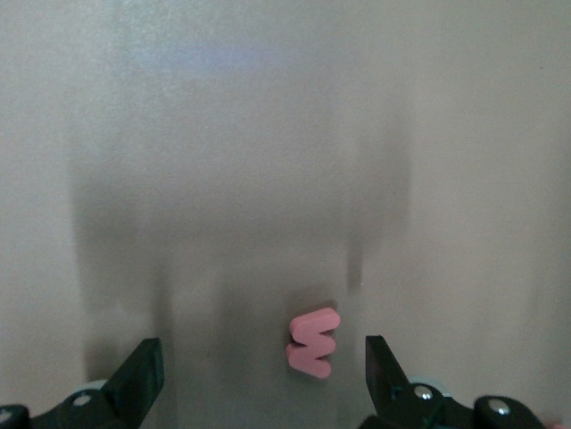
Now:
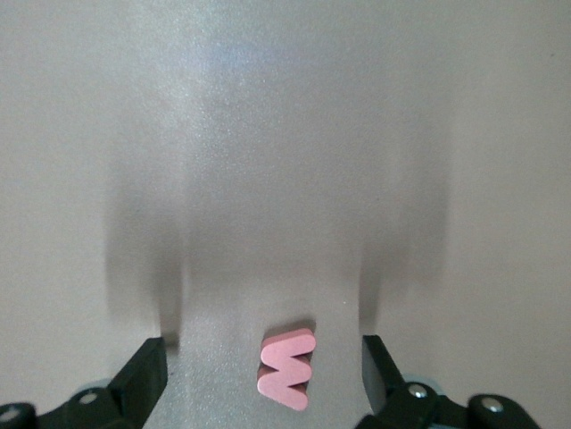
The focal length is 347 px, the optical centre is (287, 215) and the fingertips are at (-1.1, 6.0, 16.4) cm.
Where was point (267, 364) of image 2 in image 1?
[296, 341]
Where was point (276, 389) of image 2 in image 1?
[304, 361]
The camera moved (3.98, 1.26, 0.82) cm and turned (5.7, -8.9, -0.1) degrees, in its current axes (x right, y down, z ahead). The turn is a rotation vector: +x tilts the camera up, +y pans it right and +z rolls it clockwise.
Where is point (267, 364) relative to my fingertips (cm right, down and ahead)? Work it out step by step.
In image 1: (296, 341)
Lens distortion: small
Without the rotation = (296, 341) rotated by (-5.7, 8.9, 0.1) degrees = (352, 384)
Disparity in x = 352 - 267 = 85 px
Pixels from centre = 352 - 287 = 65 px
Depth = (focal length * move right - pixels from centre * move ahead) / disparity = (347 * 3.98 - 65 * 0.82) / 85 = (1381.06 - 53.3) / 85 = 1327.76 / 85 = 15.6 cm
Right of the camera = (x - centre x) * depth / focal length = (267 - 287) * 15.6 / 347 = -0.9 cm
Down from the camera = (y - centre y) * depth / focal length = (364 - 215) * 15.6 / 347 = 6.7 cm
Offset = (right, down, depth) - fingertips = (-0.9, 6.7, 15.6) - (-1.1, 6.0, 16.4) = (0.2, 0.7, -0.8) cm
Between the fingers? yes
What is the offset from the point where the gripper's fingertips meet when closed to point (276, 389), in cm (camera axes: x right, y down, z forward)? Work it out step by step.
In image 1: (304, 361)
Lens distortion: small
Without the rotation = (304, 361) rotated by (-5.7, 8.9, 0.1) degrees = (361, 407)
Disparity in x = 361 - 276 = 85 px
Pixels from centre = 361 - 287 = 74 px
Depth = (focal length * move right - pixels from centre * move ahead) / disparity = (347 * 3.98 - 74 * 0.82) / 85 = (1381.06 - 60.68) / 85 = 1320.38 / 85 = 15.5 cm
Right of the camera = (x - centre x) * depth / focal length = (276 - 287) * 15.5 / 347 = -0.5 cm
Down from the camera = (y - centre y) * depth / focal length = (389 - 215) * 15.5 / 347 = 7.8 cm
Offset = (right, down, depth) - fingertips = (-0.5, 7.8, 15.5) - (-1.1, 6.0, 16.4) = (0.6, 1.8, -0.9) cm
Between the fingers? maybe
